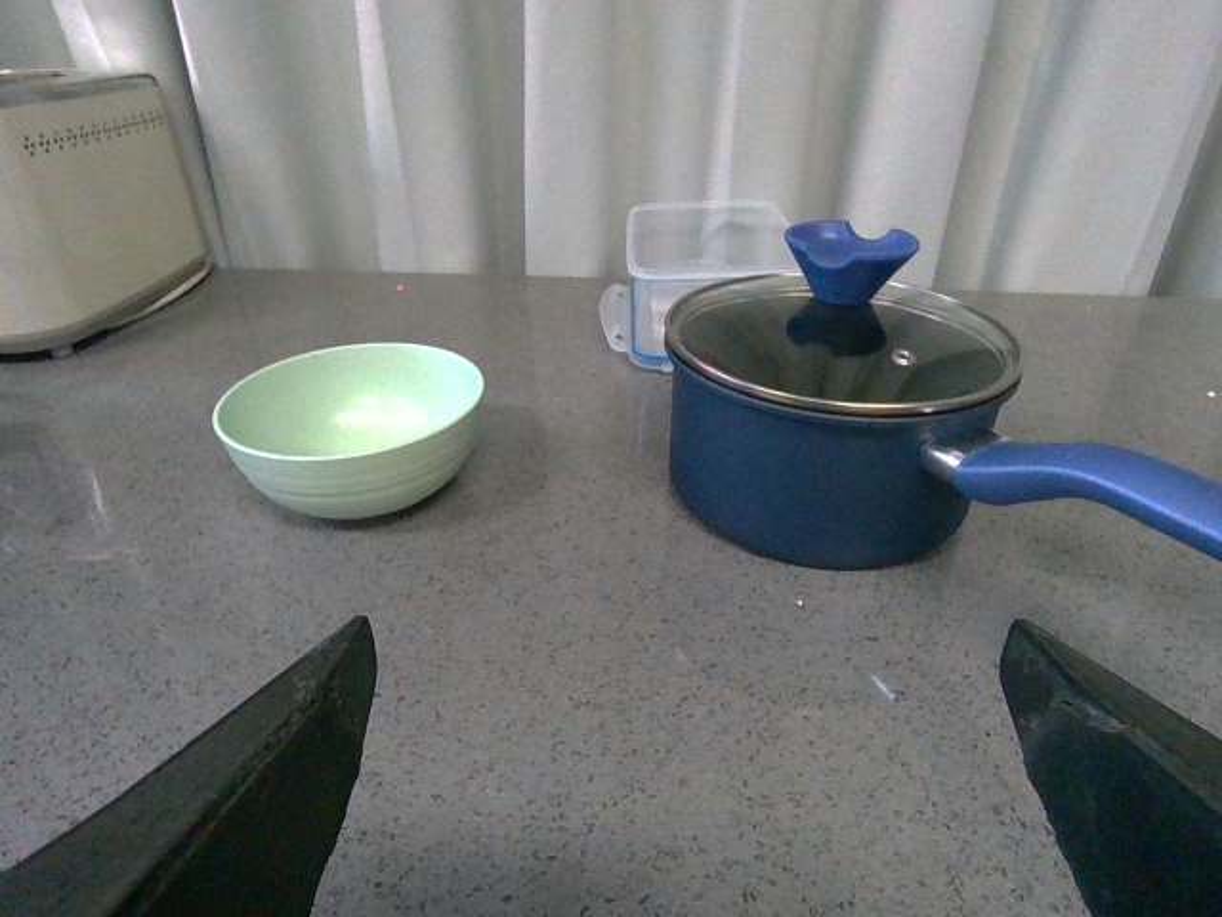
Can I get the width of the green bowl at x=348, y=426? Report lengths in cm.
about 11.2 centimetres
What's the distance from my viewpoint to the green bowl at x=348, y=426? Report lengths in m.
about 0.433 metres
